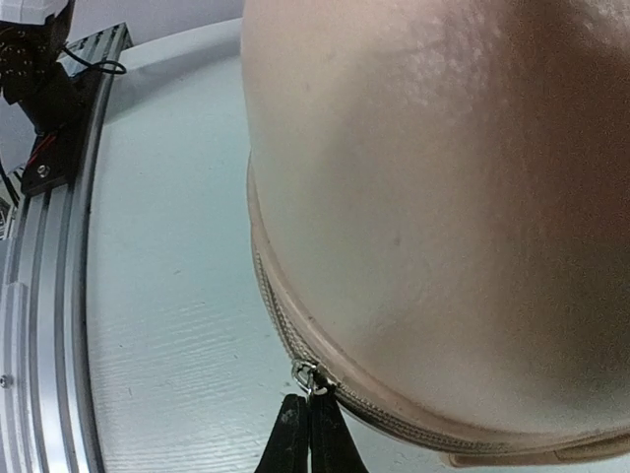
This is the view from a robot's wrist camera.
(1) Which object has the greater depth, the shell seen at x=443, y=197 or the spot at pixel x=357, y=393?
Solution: the spot at pixel x=357, y=393
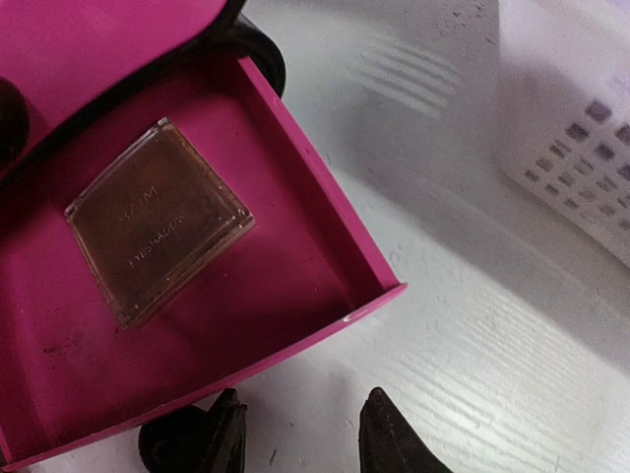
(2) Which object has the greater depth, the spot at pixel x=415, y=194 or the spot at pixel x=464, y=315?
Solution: the spot at pixel x=415, y=194
